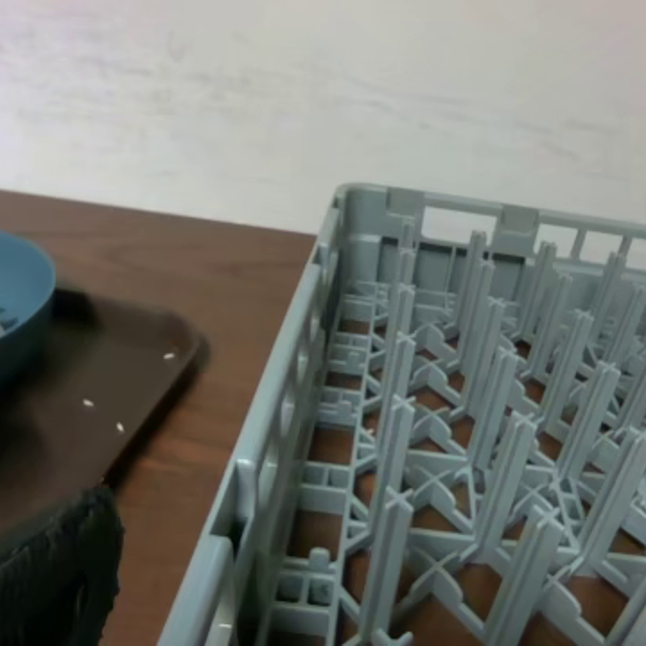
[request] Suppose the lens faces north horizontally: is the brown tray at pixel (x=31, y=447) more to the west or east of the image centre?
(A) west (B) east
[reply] A
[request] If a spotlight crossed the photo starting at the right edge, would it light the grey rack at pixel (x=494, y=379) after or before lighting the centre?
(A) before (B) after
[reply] A
